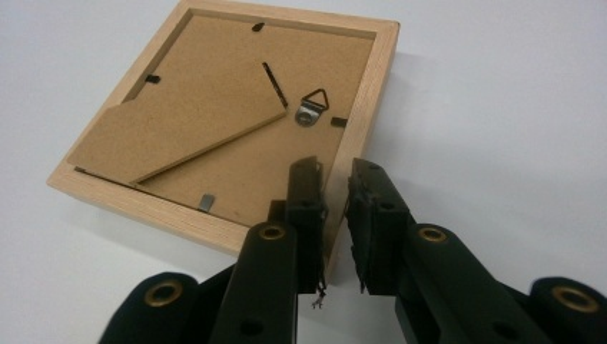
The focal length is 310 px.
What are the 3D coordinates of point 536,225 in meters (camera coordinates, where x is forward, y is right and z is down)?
(0.122, 0.093, 0.021)

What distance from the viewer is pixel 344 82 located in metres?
0.128

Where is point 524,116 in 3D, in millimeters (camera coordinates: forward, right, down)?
(144, 104, -26)

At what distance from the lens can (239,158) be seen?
10.9cm

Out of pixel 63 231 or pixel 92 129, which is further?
pixel 63 231

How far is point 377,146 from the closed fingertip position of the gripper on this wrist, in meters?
0.048

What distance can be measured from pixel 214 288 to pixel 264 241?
0.048 feet

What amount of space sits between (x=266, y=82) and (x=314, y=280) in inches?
3.24

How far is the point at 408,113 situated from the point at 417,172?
32 mm

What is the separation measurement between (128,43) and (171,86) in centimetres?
11.1

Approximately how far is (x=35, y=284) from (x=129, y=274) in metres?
0.045

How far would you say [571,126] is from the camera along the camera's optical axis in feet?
0.456

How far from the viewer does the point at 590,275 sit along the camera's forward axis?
4.42 inches

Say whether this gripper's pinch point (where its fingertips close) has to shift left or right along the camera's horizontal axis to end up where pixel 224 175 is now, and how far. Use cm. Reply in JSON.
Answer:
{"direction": "left", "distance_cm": 3.5}

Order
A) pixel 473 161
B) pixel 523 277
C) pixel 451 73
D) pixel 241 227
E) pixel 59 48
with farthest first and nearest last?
pixel 59 48
pixel 451 73
pixel 473 161
pixel 523 277
pixel 241 227

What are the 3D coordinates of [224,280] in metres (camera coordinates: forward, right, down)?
(0.070, -0.018, 0.024)

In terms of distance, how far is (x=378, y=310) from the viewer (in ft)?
0.381

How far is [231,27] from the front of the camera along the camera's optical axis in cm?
16.0

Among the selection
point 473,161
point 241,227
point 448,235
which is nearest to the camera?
point 448,235

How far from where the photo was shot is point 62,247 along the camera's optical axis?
144 millimetres

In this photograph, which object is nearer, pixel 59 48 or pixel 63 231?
pixel 63 231

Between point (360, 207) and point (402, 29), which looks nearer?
point (360, 207)

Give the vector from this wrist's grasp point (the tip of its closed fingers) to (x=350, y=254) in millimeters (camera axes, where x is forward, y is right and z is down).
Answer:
(9, 10, 24)

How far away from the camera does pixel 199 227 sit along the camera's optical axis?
0.312ft

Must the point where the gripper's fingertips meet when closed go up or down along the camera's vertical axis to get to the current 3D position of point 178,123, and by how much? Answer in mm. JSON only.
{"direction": "up", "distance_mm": 26}

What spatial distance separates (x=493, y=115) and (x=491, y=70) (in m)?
0.028

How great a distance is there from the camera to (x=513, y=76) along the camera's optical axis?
6.10 inches
